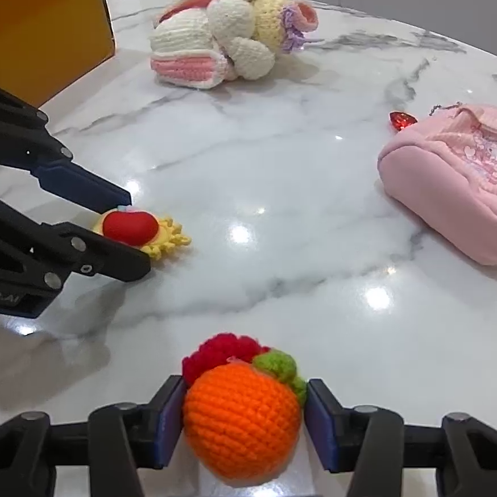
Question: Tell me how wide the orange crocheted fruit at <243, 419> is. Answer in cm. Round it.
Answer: About 4 cm.

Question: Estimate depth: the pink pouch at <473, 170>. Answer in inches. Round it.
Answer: Estimated at 7 in.

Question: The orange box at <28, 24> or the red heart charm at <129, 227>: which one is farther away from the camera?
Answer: That's the orange box.

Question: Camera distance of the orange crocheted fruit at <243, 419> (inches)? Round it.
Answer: About 5 in.

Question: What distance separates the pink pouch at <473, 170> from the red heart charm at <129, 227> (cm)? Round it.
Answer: I get 18 cm.

